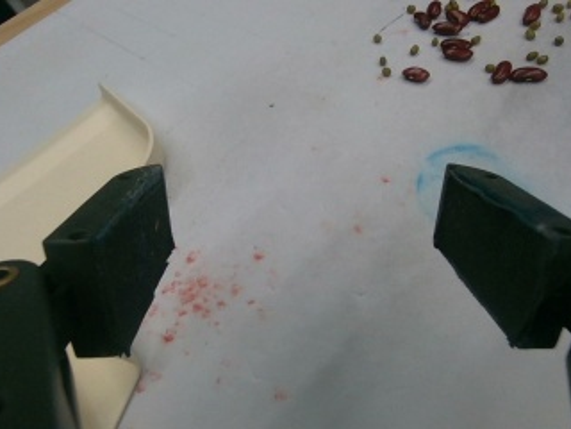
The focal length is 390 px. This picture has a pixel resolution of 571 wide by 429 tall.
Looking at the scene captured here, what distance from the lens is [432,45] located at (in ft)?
0.739

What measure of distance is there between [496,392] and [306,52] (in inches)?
8.22

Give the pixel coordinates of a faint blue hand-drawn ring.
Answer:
[459, 152]

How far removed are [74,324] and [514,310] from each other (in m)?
0.089

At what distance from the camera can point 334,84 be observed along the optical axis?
0.225 m

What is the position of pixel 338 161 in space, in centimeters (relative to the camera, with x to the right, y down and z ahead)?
(2.6, -2.6, 19.5)

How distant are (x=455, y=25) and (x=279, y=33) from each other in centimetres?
11.2

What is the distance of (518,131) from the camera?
182 millimetres

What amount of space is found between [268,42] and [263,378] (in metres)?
0.212

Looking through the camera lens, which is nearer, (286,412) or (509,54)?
(286,412)

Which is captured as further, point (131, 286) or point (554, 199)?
point (554, 199)

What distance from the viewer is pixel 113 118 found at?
0.799 feet

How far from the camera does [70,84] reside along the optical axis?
28.4cm

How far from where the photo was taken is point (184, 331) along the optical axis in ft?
0.532

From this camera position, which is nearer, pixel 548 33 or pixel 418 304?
pixel 418 304

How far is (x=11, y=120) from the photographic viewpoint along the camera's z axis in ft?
0.899

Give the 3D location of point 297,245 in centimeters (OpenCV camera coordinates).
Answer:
(0.5, 1.4, 17.4)

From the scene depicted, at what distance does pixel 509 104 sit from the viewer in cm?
19.2
